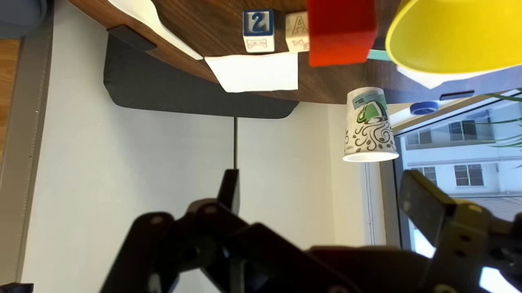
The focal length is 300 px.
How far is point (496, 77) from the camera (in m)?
0.455
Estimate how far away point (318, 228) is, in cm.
173.0
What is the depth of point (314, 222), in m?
1.731
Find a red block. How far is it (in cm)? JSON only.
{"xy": [341, 18], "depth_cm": 13.0}
